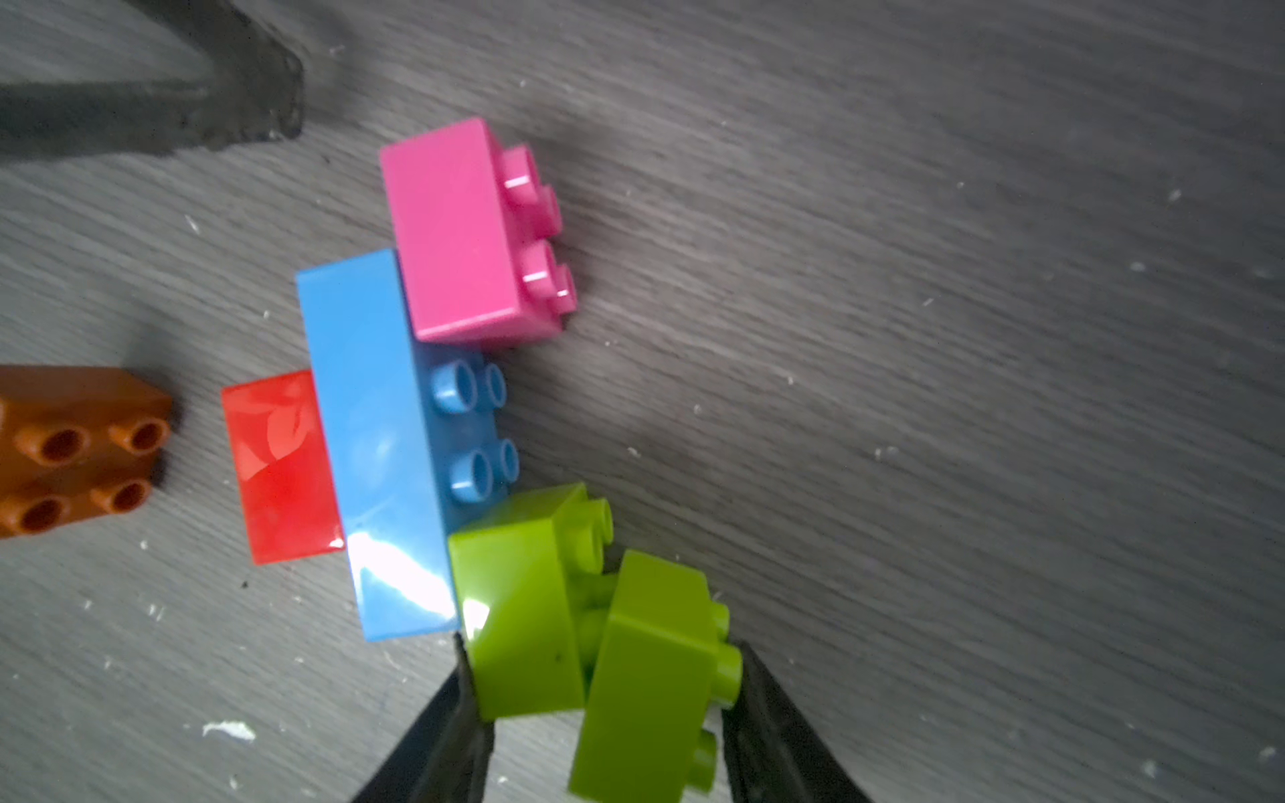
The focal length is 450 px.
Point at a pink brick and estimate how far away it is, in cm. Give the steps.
Location: (456, 229)
Edge pixels: (397, 251), (561, 218)
Span in pixels = √((561 - 397)² + (251 - 218)²) = 167 px
Actual span ≈ 3.0 cm
Distance = focal length · actual span / span in pixels = 450 · 3.0 / 167 = 8.1 cm
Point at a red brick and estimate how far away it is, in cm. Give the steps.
Location: (282, 466)
Edge pixels: (266, 379), (300, 558)
Span in pixels = √((300 - 266)² + (558 - 379)²) = 182 px
Actual span ≈ 3.8 cm
Distance = focal length · actual span / span in pixels = 450 · 3.8 / 182 = 9.4 cm
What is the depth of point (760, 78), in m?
0.096
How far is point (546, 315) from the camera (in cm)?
8.5
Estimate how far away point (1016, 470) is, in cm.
9.2
